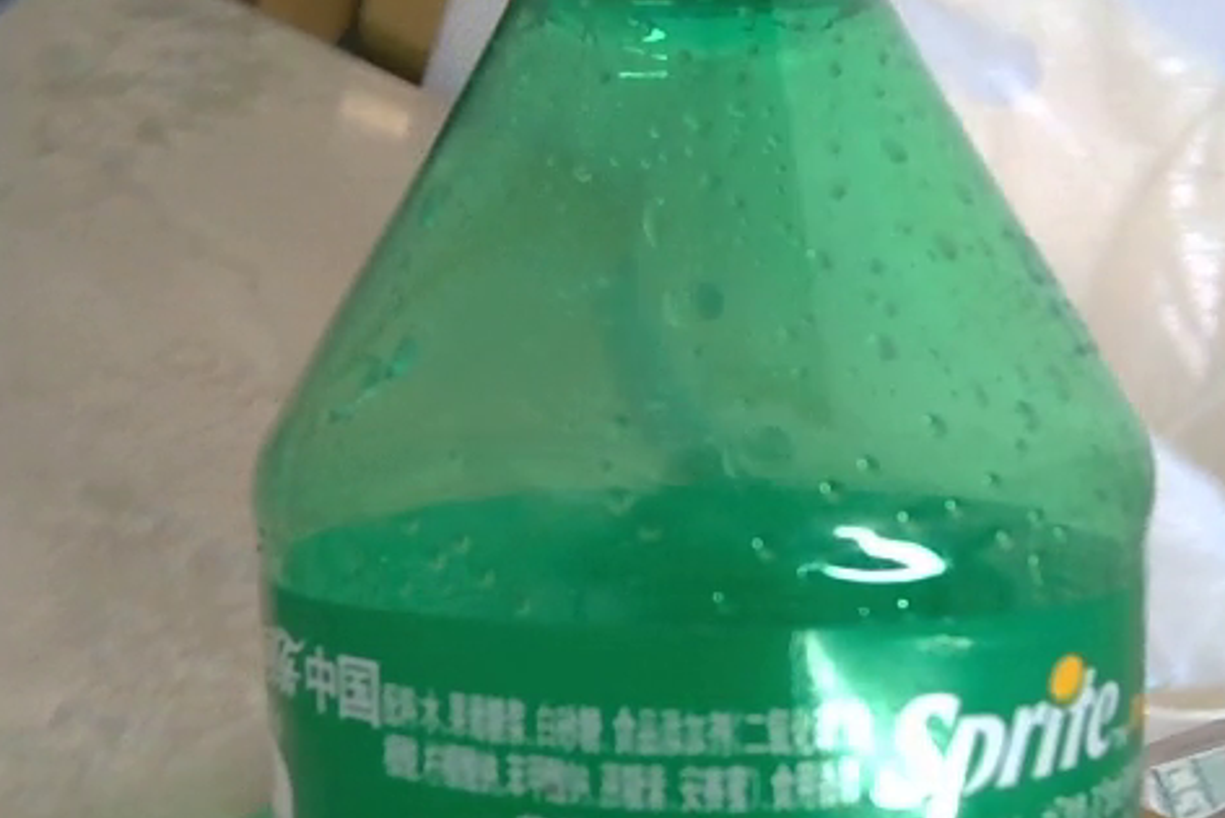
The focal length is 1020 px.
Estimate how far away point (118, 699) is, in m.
0.367
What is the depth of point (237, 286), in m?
0.486
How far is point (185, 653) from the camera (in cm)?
38.7
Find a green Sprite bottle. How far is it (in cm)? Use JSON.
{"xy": [715, 512], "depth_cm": 5.0}
